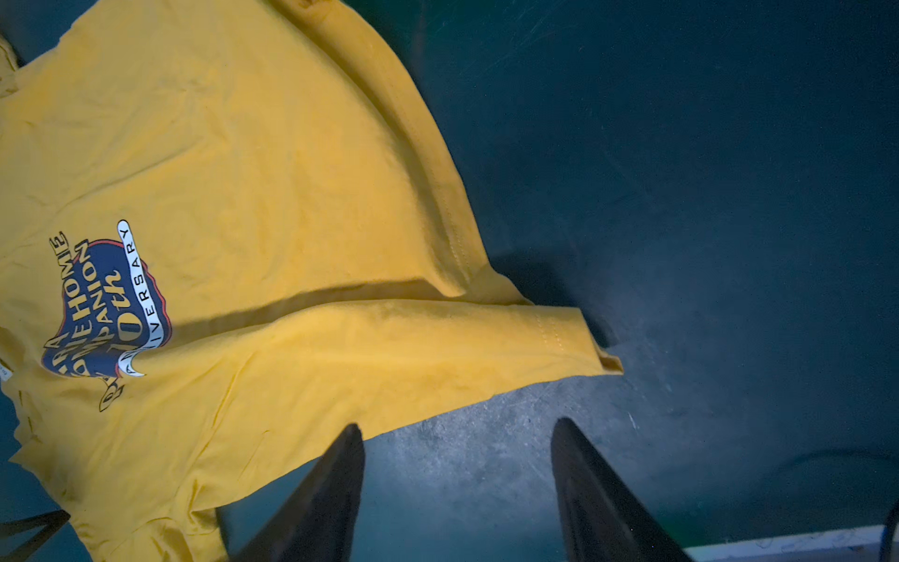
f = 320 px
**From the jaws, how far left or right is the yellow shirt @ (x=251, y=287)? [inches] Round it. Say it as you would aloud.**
Left: six inches.

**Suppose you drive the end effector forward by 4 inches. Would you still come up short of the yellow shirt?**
Yes.

